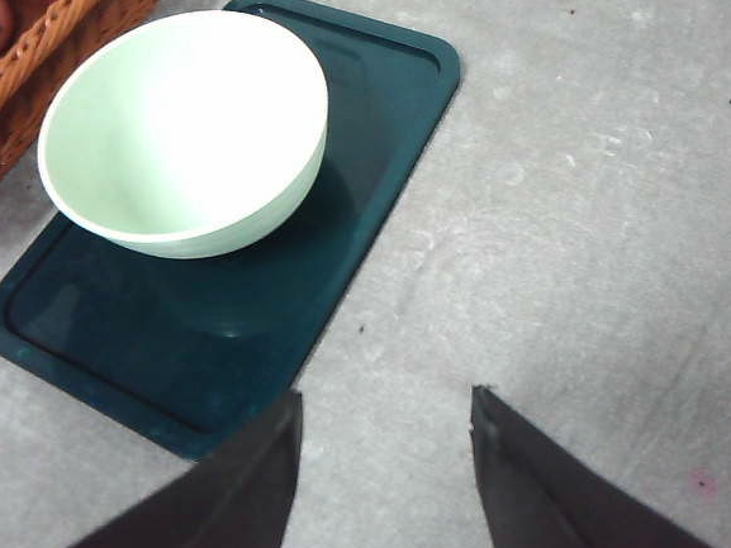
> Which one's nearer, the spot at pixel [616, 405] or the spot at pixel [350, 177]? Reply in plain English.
Measured from the camera, the closer of the spot at pixel [616, 405] and the spot at pixel [350, 177] is the spot at pixel [616, 405].
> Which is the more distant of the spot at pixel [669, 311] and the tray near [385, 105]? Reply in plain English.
Looking at the spot at pixel [669, 311] and the tray near [385, 105], the one further back is the tray near [385, 105].
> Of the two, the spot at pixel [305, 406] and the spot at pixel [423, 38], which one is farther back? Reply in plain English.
From the camera's viewpoint, the farther of the spot at pixel [305, 406] and the spot at pixel [423, 38] is the spot at pixel [423, 38].
